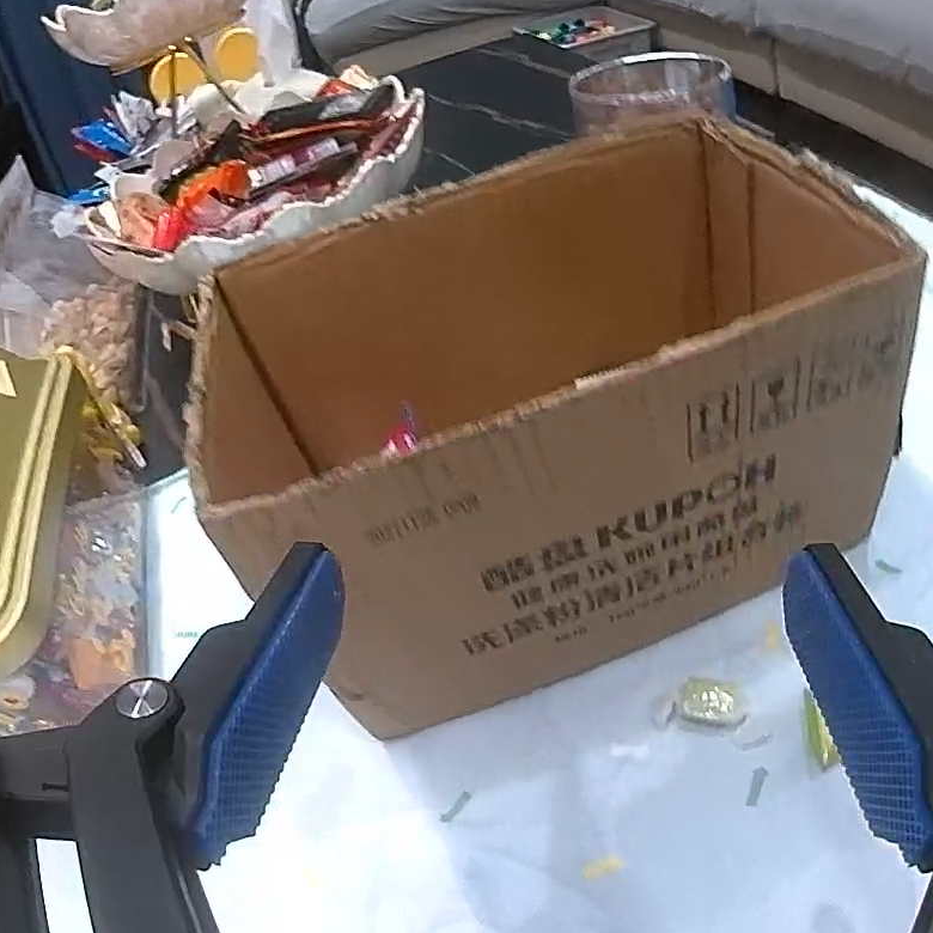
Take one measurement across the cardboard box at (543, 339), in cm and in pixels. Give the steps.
Physical size ≈ 20.5 cm
Opposite edges: (482, 175), (656, 642)
Size in the image = √((656 - 482)² + (642 - 175)²) = 498 px
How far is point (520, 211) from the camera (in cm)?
31.4
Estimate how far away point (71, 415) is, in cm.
32.7
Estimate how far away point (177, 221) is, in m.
0.437
